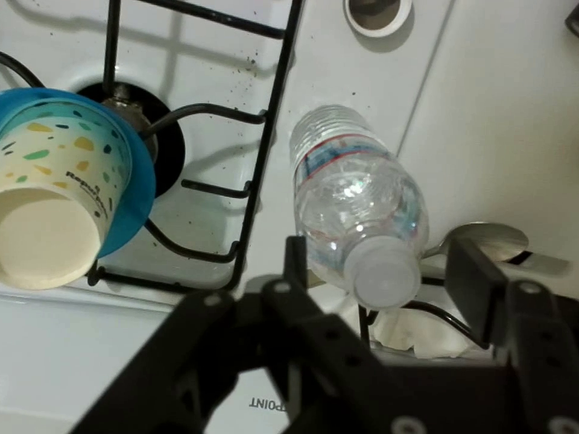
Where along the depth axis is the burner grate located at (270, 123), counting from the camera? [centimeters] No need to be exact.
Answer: 34 cm.
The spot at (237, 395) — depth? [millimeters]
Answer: Close to 357 mm.
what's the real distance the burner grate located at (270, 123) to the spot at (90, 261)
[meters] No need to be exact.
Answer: About 0.17 m, straight-line.
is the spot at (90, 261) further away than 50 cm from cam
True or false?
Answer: false
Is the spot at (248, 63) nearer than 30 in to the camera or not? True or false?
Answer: true
